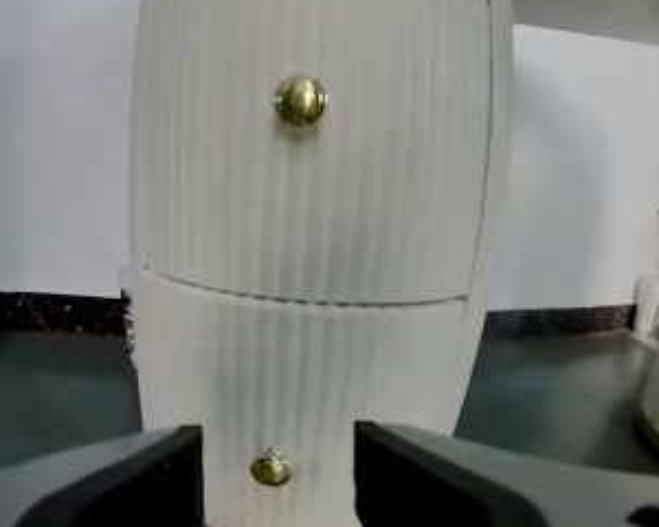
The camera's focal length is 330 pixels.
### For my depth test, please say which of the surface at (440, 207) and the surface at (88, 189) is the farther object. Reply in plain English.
Out of the surface at (440, 207) and the surface at (88, 189), the one further from the camera is the surface at (88, 189).

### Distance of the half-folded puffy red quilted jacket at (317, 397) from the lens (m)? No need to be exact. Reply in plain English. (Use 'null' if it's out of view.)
null

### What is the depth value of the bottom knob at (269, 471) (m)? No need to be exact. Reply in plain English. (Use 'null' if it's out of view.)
From the look of it, the bottom knob at (269, 471) is 0.20 m from the camera.

